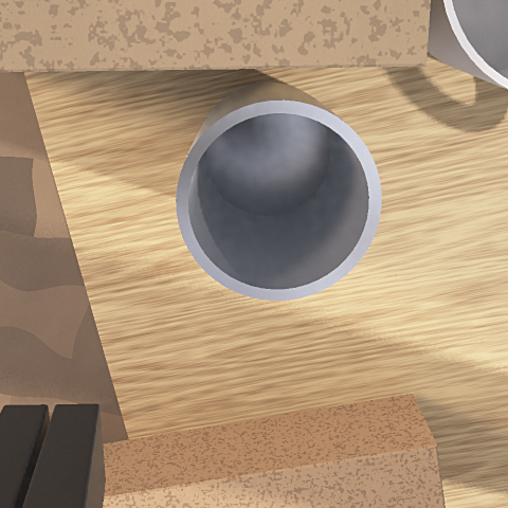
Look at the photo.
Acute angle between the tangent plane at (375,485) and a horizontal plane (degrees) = 0°
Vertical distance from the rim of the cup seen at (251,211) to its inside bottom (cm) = 8.7 cm
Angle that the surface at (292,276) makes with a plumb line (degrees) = 0°
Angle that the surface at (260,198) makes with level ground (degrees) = 0°
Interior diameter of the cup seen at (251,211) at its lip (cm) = 5.3 cm
